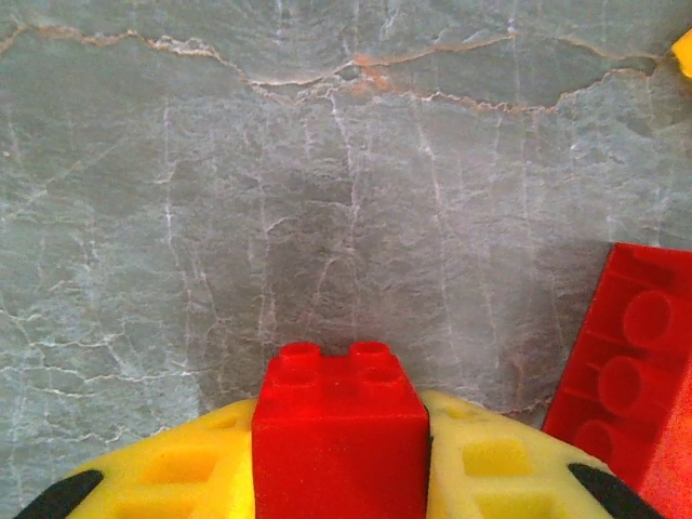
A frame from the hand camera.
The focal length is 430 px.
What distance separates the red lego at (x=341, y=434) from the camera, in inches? roughly 2.9 inches
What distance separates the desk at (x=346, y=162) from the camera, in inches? roughly 4.0 inches
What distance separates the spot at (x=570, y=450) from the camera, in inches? roughly 2.6 inches
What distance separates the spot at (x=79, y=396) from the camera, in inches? roughly 4.1 inches
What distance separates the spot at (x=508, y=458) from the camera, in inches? roughly 2.7 inches
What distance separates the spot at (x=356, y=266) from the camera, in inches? roughly 4.1 inches
